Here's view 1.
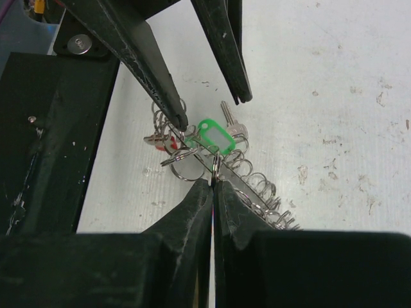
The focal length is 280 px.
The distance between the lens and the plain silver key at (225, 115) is 31.8 centimeters.
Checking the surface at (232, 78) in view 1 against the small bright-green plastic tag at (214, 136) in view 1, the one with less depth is the surface at (232, 78) in view 1.
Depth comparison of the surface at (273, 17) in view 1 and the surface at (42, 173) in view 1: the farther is the surface at (273, 17) in view 1.
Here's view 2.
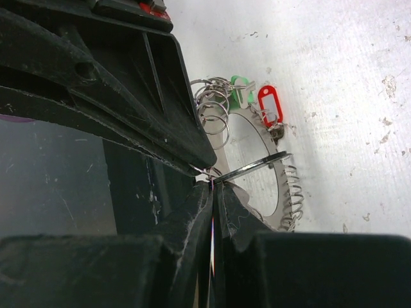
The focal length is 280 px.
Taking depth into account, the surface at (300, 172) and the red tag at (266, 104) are 8.4 centimeters apart.
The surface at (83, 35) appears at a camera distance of 12.8 centimeters.
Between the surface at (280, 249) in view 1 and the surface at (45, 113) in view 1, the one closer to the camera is the surface at (280, 249) in view 1.
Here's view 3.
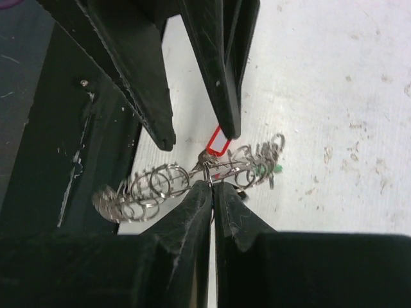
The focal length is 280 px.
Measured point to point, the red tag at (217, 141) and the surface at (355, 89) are 18.6 centimeters apart.
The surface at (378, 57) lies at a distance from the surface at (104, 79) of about 34.5 centimeters.
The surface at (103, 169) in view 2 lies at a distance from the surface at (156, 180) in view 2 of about 9.3 centimeters.
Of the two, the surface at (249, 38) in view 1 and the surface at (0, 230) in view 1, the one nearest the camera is the surface at (0, 230) in view 1.
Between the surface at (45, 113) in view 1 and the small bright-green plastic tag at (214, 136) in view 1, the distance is 19.8 centimeters.
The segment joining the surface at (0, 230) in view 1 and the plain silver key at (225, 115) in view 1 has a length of 26.2 centimeters.
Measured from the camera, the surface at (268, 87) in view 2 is 31.0 centimeters away.
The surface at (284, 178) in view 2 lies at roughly 29.0 centimeters from the camera.
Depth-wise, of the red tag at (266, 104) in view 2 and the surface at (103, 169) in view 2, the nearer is the red tag at (266, 104) in view 2.
